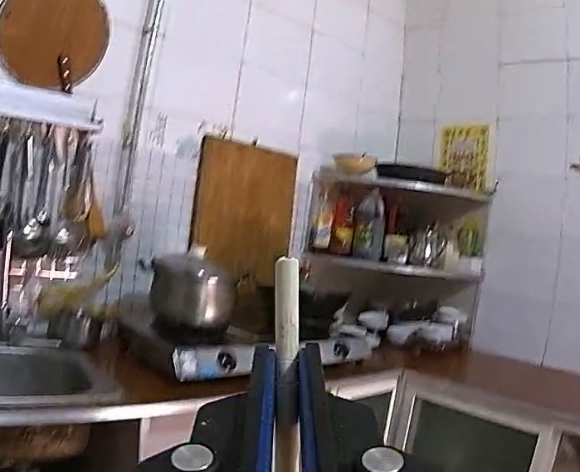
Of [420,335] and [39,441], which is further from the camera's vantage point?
[420,335]

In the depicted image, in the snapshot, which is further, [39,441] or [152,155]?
[152,155]

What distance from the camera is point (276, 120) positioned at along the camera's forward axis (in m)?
1.930

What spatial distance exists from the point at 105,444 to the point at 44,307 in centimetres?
46.5

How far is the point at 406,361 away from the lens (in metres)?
1.707

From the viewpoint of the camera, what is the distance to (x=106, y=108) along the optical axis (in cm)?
147.2

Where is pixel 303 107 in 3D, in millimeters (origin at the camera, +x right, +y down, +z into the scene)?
(54, -513, 2011)

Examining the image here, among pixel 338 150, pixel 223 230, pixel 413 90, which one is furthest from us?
pixel 413 90

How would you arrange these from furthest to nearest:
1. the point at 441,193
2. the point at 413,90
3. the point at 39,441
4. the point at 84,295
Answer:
the point at 413,90
the point at 441,193
the point at 84,295
the point at 39,441

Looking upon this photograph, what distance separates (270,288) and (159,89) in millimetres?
733

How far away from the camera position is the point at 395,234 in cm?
203.6

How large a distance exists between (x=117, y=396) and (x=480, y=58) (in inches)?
78.24

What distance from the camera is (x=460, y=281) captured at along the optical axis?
81.71 inches

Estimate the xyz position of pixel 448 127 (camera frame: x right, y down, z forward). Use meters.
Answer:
(0.716, -0.489, 2.210)

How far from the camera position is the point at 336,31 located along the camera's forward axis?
2.101 meters

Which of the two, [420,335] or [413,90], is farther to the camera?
[413,90]

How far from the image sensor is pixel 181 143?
1.663 meters

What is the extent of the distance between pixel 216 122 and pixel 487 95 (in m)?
1.182

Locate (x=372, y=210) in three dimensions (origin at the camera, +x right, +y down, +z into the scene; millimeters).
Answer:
(327, -101, 2030)

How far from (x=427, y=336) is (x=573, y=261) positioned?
63.7 cm

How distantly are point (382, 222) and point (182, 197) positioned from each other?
0.813 metres

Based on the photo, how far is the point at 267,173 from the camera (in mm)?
1892

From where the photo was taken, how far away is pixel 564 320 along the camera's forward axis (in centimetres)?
173.6
